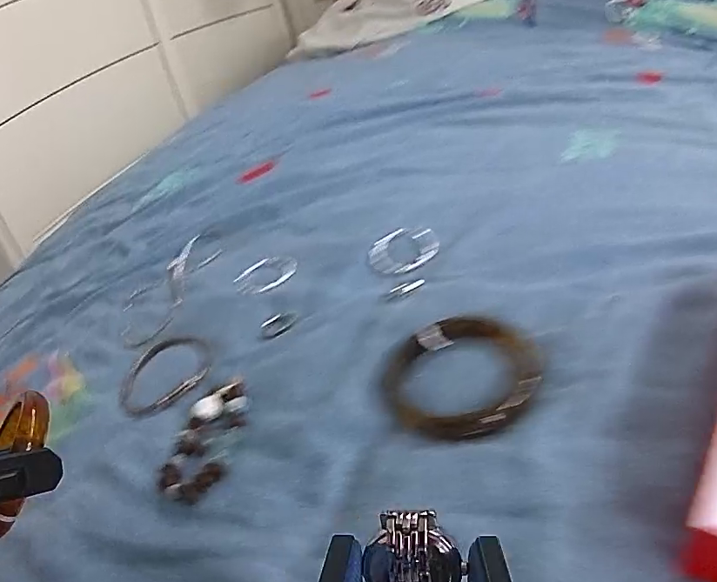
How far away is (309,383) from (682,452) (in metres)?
0.192

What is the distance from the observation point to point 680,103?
559 mm

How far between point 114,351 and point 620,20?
4.068ft

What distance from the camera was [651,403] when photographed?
8.32 inches

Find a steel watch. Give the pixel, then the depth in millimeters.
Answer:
(413, 578), 103 millimeters

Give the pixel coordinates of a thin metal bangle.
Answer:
[168,378]

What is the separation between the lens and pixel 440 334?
284mm

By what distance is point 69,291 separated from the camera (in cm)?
52.9

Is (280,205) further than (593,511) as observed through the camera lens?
Yes

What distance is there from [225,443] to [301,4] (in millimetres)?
2107

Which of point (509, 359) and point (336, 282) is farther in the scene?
point (336, 282)

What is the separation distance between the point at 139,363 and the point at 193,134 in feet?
2.367

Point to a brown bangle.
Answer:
(461, 387)

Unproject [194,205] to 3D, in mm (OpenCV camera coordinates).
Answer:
(-182, -101, 579)

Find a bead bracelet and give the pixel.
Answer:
(198,465)

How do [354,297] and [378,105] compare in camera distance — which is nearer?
[354,297]

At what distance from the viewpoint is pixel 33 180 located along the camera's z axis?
1.145 meters

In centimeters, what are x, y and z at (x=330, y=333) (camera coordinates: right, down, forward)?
(-1.7, 2.5, 31.9)

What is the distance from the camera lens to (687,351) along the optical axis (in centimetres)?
23.1

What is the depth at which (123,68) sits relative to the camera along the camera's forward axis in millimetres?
1352

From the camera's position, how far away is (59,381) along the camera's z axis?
0.383 m
